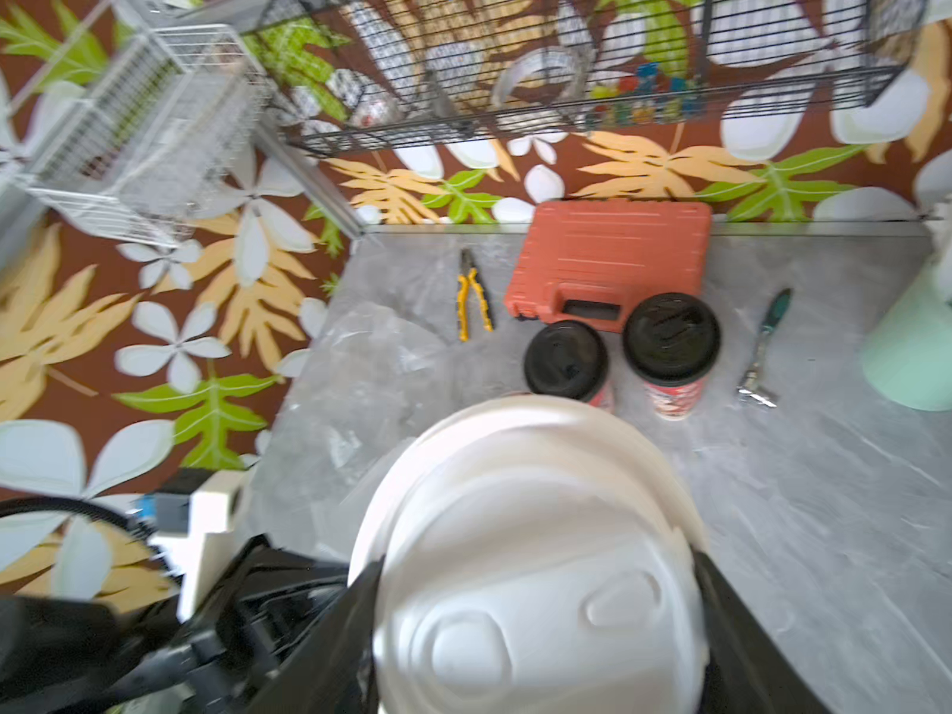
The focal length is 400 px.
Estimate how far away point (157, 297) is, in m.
0.61
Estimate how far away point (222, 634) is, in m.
0.26
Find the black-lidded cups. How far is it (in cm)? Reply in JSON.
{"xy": [567, 359], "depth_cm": 39.1}
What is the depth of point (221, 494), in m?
0.26
